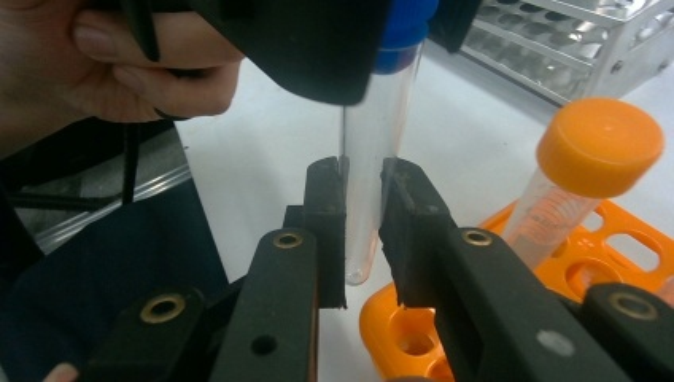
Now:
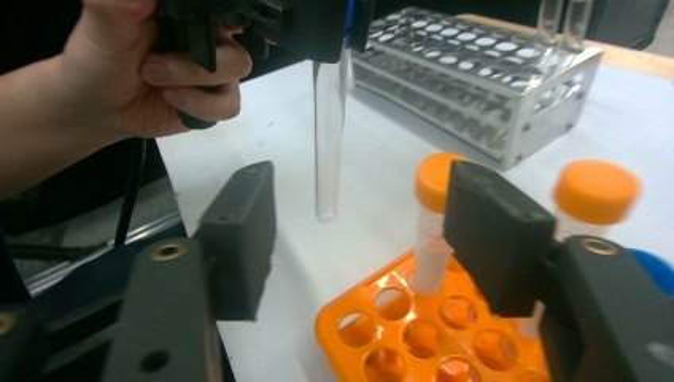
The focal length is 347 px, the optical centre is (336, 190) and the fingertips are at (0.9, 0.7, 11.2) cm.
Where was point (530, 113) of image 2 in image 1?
[624, 48]
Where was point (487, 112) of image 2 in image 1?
[560, 47]
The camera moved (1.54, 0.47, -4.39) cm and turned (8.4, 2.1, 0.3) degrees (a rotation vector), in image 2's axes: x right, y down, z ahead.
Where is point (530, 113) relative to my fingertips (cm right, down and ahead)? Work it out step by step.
In image 1: (624, 48)
Lens distortion: small
Without the rotation = (624, 48) rotated by (-8.4, -2.1, -0.3) degrees = (590, 106)
Shift in x = 590 − 530 = 60 px
Pixels from centre = 590 − 336 = 254 px
Depth = (focal length × move right − pixels from centre × move ahead) ÷ shift = (347 × 1.54 − 254 × (-4.39)) ÷ 60 = (534.38 − (-1115.06)) ÷ 60 = 1649.44 ÷ 60 = 27.5 cm
Right of the camera ≈ 15.5 cm
Down from the camera ≈ -6.2 cm
From the fingertips = (right, down, depth) − fingertips = (15.5, -6.2, 27.5) − (0.9, 0.7, 11.2) = (14.6, -6.9, 16.3) cm
Between the fingers? no
